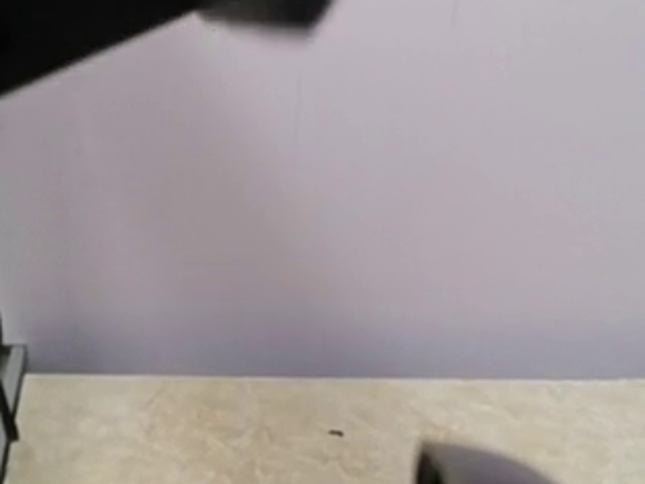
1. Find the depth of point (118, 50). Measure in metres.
About 0.755 m.
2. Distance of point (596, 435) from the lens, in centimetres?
About 76.5 cm.
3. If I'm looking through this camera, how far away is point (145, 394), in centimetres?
About 76.4 cm.
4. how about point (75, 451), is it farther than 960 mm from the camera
Nope.
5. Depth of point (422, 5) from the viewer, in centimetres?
About 78.4 cm.
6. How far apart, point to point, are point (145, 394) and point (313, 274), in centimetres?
About 16.9 cm.
